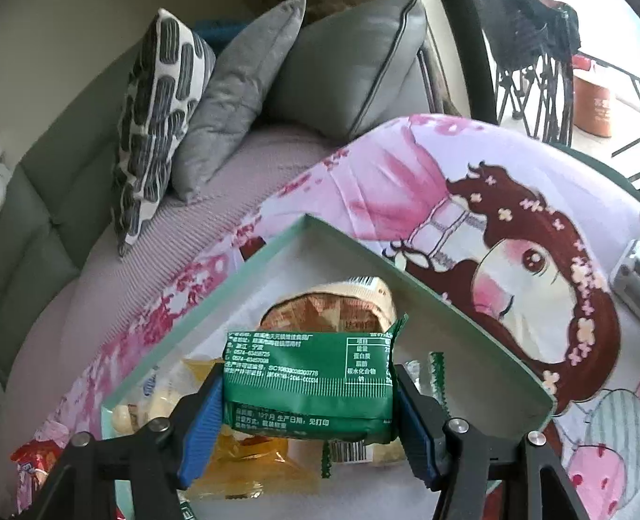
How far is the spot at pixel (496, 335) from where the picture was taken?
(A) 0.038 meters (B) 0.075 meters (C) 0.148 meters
(C) 0.148 meters

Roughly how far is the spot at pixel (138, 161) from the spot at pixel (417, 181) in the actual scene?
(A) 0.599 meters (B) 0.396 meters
(B) 0.396 meters

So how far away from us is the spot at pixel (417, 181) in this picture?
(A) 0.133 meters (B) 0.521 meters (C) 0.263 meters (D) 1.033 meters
(C) 0.263 meters

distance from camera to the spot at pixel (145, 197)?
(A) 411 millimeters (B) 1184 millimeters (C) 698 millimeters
(A) 411 millimeters

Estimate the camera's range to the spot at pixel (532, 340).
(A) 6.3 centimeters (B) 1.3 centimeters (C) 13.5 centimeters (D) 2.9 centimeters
(C) 13.5 centimeters

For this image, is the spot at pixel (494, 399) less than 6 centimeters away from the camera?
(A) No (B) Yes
(A) No

